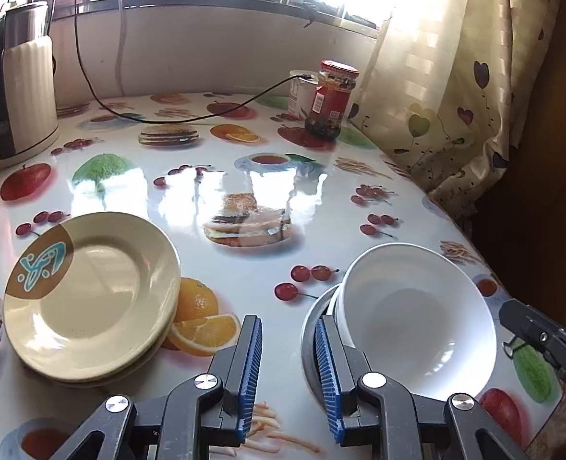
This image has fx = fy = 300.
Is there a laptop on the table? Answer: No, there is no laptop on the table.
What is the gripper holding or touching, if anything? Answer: One of its fingers is at the rim of the white bowl, which it seems to be gripping or touching.
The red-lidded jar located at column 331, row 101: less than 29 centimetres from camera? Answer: no
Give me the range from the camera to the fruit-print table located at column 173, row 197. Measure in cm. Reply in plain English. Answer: It's 30.9 centimetres away.
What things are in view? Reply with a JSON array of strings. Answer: ["table with a food-print covering", "stack of cream plates", "white bowl", "jar with a red lid", "white cup", "black cable", "curtain with heart-shaped balloon prints", "white and black container", "black gripper"]
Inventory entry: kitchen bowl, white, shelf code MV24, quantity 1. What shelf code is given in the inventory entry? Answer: MV24
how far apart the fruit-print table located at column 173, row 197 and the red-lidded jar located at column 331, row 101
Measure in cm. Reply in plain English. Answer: I'd say 30.6 centimetres.
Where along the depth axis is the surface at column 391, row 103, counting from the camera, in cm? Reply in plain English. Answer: Somewhere near 58.2 centimetres.
